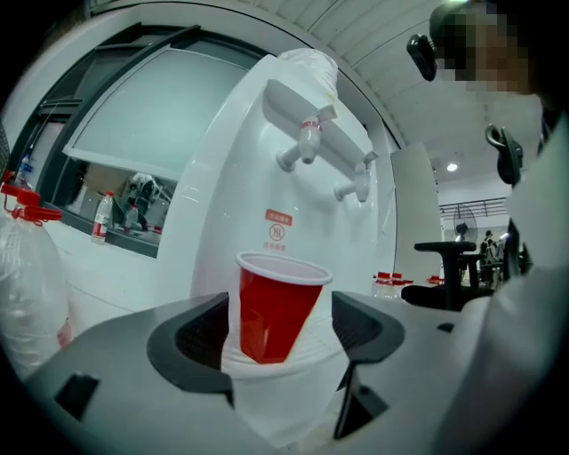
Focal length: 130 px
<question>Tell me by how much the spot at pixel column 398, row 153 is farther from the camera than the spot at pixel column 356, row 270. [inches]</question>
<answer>36.8 inches</answer>
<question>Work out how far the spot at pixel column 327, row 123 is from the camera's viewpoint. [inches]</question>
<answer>6.7 inches</answer>
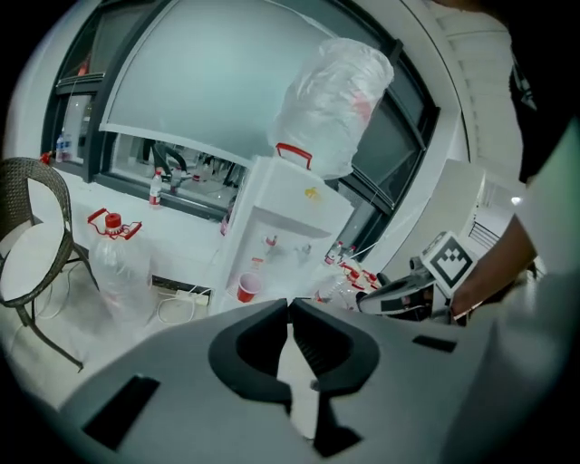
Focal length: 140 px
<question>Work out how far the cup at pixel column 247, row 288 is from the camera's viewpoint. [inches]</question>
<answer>15.1 inches</answer>
